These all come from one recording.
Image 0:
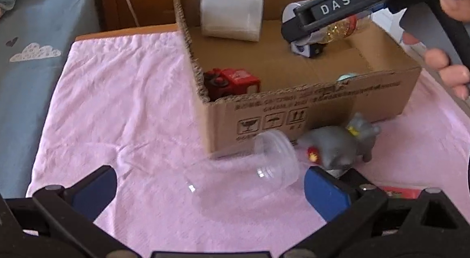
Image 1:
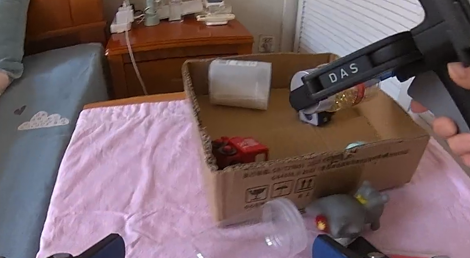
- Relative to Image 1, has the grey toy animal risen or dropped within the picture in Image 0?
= risen
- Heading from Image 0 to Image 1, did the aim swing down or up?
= up
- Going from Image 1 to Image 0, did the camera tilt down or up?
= down
